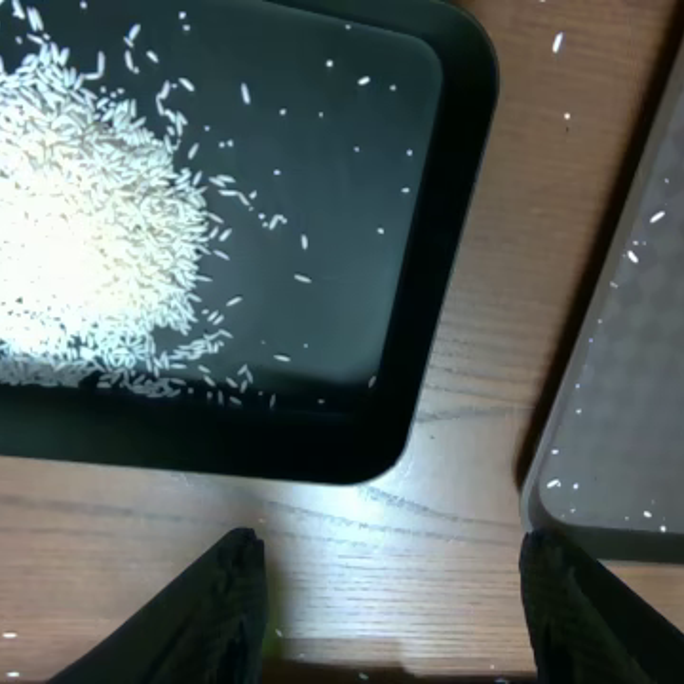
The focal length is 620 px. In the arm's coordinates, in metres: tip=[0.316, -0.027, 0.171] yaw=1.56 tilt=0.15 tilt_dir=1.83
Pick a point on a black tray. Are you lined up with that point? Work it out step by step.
Black tray: at (352, 322)
Where the gripper would land: (324, 251)
Offset right in the picture ≈ 0.011 m
Offset up in the picture ≈ -0.032 m
Picture right, in the arm's axes = (cos(yaw), sin(yaw)) = (cos(1.56), sin(1.56)) = (0.011, 1.000)
Picture up, in the arm's axes = (-sin(yaw), cos(yaw)) = (-1.000, 0.011)
Move = offset right × picture right + offset up × picture up = 0.011 × (0.011, 1.000) + (-0.032) × (-1.000, 0.011) = (0.032, 0.011) m
Goal = tip + move = (0.316, -0.027) + (0.032, 0.011) = (0.348, -0.016) m
Distance to move = √(0.032² + 0.011²) = 0.034 m
Lined up (within 0.02 m)? 0.034 ≥ 0.02, so no
